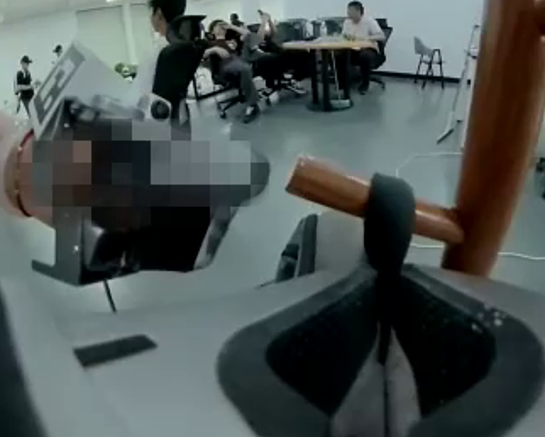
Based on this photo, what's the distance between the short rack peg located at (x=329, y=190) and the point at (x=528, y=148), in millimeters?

approx 111 millimeters

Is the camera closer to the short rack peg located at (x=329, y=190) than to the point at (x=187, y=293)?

yes

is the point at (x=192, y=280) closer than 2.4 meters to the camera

yes

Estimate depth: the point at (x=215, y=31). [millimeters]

About 2581 millimeters from the camera.

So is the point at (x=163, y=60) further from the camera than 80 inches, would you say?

no

